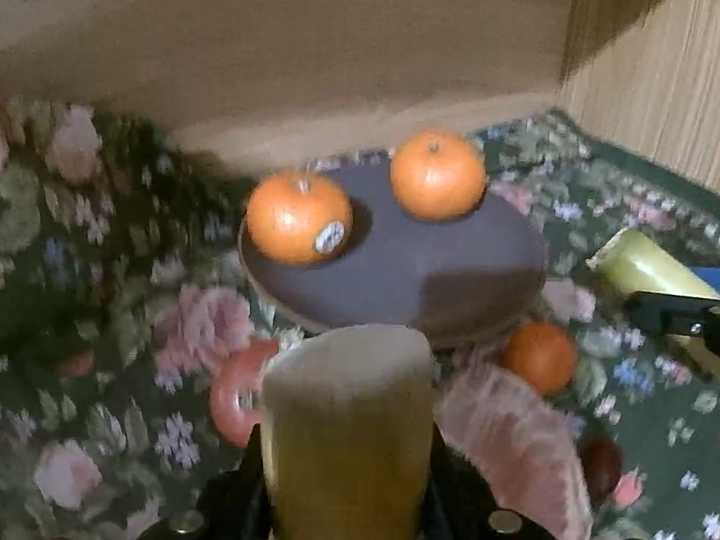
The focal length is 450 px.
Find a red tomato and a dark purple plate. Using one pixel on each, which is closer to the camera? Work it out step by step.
Red tomato: pixel (234, 392), depth: about 17.5 cm
Dark purple plate: pixel (458, 280), depth: about 26.9 cm
Compare the depths: 17.5 < 26.9
Closer to the camera: red tomato
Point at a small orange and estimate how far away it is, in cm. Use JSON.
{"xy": [438, 171], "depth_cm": 27.9}
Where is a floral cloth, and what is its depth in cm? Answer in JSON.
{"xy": [10, 296], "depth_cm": 18.6}
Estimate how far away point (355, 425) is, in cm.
7.8
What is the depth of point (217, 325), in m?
0.24
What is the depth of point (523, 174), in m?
0.38
